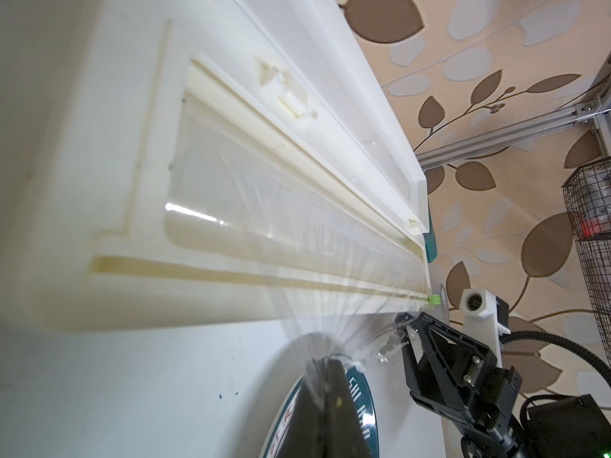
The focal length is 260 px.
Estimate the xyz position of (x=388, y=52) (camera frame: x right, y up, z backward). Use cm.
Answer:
(12.5, 24.8, -37.3)

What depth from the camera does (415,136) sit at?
1.939ft

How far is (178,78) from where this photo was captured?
3.17 inches

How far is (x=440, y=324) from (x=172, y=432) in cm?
25.8

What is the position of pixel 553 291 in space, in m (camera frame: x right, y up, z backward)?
(0.534, -0.127, -0.509)

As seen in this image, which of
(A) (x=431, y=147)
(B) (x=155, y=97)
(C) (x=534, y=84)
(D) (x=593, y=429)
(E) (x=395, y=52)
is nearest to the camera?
(B) (x=155, y=97)

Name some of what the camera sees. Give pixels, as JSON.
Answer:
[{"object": "plastic wrap", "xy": [317, 277]}]

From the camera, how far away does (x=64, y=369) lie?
104 mm

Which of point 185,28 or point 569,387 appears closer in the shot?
point 185,28

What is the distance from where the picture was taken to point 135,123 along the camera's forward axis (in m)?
0.068

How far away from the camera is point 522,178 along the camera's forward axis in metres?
0.564

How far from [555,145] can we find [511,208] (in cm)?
15.7

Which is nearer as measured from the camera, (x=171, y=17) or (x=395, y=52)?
(x=171, y=17)

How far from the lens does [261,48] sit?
0.111m

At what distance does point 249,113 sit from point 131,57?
4.5 centimetres

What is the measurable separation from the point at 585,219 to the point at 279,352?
565 millimetres

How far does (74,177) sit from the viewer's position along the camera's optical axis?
5.8cm

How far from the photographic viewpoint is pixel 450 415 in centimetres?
25.7
